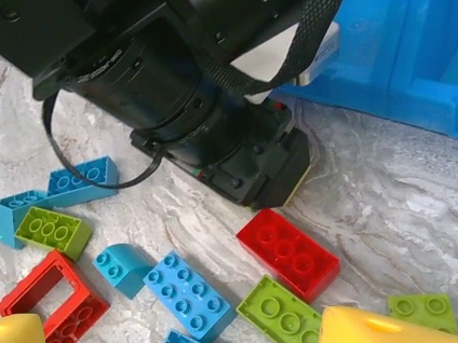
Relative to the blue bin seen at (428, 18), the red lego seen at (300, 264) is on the left in the image.
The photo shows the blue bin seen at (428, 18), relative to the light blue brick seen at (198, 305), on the right.
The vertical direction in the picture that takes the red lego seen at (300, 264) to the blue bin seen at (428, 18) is up.
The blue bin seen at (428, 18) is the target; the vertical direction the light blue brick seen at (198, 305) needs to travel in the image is up.
